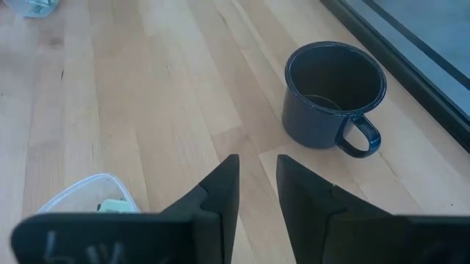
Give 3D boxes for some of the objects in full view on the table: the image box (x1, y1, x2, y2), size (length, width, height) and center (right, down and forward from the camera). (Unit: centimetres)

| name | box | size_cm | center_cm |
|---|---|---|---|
| dark blue enamel mug | [282, 41, 386, 158] | [12.3, 9.7, 8.8] | [11.6, -3.2, 28.3] |

